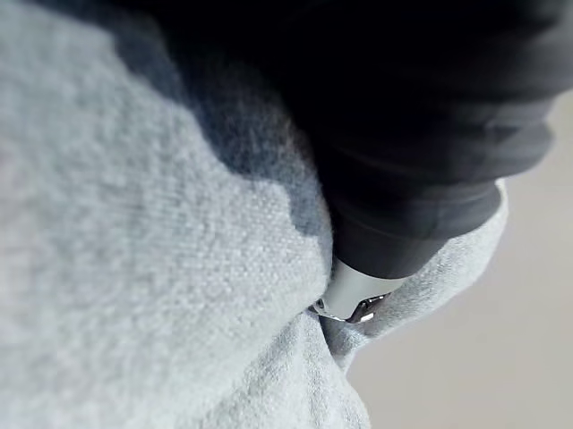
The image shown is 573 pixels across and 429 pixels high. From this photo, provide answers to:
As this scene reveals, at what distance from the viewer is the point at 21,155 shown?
0.119 feet

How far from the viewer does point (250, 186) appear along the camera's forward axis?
0.059 m

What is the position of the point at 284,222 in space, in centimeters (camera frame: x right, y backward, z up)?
(-0.2, -6.5, 0.0)

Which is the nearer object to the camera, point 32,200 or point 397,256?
point 32,200

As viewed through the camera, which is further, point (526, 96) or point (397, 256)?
point (397, 256)

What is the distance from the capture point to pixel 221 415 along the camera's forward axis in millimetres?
71

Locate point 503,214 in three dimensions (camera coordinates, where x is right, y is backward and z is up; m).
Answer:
(0.072, -0.093, 0.003)

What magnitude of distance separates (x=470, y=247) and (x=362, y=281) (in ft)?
0.132

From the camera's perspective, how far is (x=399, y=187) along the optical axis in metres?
0.061

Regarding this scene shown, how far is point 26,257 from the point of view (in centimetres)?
3.7

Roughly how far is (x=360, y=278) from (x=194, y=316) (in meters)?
0.046

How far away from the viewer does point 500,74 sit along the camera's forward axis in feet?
0.137

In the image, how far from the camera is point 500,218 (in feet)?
0.304

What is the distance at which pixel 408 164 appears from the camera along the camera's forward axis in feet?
0.179

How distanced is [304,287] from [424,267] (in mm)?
45

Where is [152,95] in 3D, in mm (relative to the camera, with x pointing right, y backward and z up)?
(-24, -46, 22)

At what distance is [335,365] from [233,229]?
0.296ft

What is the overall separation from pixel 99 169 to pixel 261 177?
29 mm

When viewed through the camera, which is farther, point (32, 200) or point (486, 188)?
point (486, 188)

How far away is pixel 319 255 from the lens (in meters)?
0.072

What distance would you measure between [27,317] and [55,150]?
0.077 feet
